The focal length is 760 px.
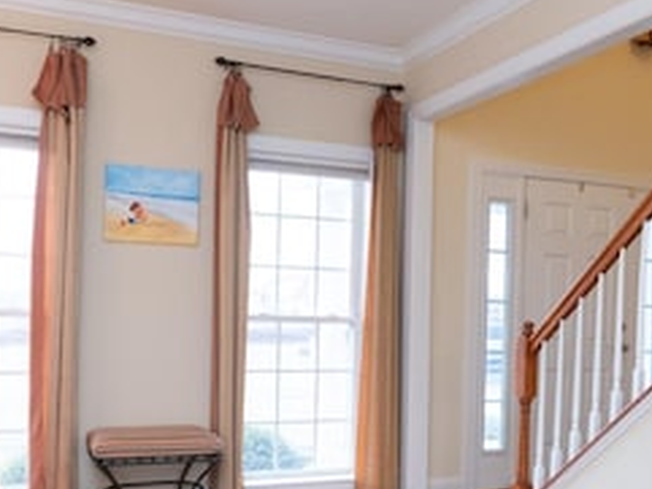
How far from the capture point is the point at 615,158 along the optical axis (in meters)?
5.34

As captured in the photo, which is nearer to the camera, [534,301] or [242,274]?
[242,274]

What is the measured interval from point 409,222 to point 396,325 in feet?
2.05

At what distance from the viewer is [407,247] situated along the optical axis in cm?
464

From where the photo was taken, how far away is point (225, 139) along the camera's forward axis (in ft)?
13.9

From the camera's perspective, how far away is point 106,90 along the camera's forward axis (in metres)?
4.10

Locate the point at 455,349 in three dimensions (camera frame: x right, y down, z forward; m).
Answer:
(0.82, 0.69, 4.78)

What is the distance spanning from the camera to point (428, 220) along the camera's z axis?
470 centimetres

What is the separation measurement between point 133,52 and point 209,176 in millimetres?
762

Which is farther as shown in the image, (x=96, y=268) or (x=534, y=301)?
(x=534, y=301)

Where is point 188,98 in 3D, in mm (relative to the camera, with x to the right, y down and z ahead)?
(-766, -781, 4267)

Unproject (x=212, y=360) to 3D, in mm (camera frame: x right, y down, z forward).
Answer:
(-635, 657, 4133)

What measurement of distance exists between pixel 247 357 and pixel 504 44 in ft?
7.06

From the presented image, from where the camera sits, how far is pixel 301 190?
4628 millimetres

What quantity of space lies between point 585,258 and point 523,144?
889 mm

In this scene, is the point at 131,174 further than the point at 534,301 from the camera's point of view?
No

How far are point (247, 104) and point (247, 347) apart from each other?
1363 mm

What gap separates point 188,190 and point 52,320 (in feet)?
3.34

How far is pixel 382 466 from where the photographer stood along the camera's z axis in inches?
171

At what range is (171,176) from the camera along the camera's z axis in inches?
164

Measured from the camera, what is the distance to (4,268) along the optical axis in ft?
12.9
